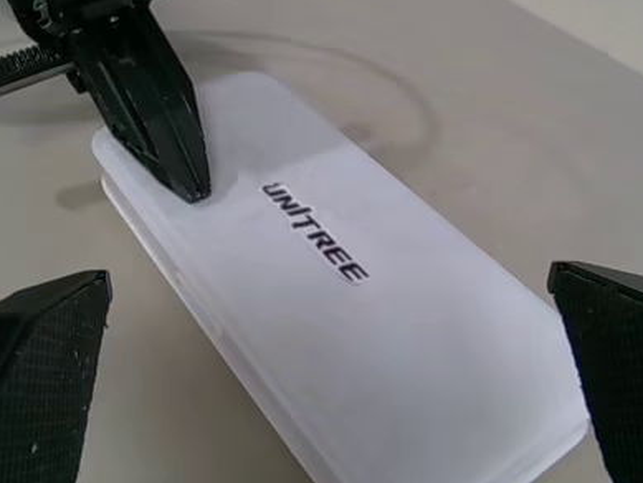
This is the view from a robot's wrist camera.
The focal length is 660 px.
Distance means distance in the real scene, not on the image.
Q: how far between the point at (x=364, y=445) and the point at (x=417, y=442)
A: ~1.5 cm
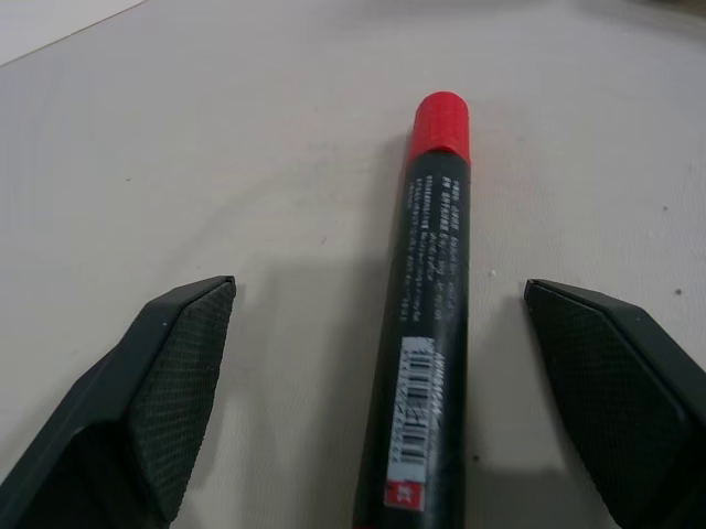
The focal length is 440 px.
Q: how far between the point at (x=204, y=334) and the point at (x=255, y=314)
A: ~2.7 cm
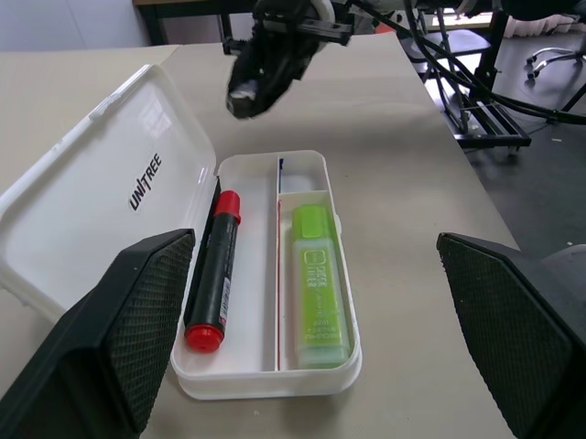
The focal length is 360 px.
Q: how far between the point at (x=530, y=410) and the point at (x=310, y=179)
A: ~22.7 cm
